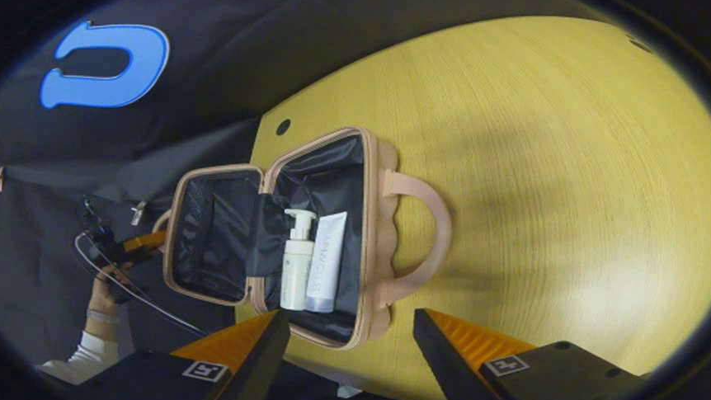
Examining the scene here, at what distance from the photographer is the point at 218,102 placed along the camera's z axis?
51.5 cm

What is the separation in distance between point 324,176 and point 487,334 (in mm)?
338

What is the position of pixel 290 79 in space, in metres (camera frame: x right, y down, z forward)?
(-0.149, -0.342, 0.522)

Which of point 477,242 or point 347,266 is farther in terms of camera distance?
point 347,266

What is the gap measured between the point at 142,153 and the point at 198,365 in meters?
0.656

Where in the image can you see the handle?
[431, 234]

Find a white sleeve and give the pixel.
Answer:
(92, 353)

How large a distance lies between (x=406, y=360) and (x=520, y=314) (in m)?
0.162

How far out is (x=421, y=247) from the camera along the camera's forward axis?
0.288m

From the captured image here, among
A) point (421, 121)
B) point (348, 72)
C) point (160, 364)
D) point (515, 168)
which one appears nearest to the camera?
point (160, 364)

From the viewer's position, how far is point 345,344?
255 millimetres

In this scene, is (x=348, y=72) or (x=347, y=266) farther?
(x=348, y=72)

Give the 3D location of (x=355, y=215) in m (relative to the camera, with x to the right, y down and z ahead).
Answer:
(0.001, 0.024, 0.340)

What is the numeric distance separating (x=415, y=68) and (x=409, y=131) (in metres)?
0.159

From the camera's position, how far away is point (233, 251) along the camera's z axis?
0.451 metres

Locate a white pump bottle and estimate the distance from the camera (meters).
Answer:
[297, 264], 0.355 meters

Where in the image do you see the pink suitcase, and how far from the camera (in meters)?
[383, 165], 0.304 meters

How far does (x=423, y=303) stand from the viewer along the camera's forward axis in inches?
10.31

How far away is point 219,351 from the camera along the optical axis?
78mm

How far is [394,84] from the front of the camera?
0.386 metres

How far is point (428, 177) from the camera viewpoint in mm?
305

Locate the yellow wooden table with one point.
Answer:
[555,165]
